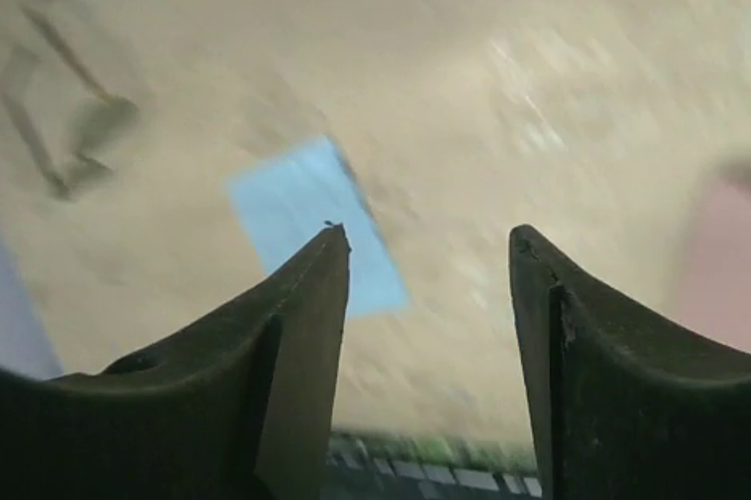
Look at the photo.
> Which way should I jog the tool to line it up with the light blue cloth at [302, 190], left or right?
left
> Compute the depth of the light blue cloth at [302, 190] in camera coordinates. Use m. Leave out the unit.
0.483
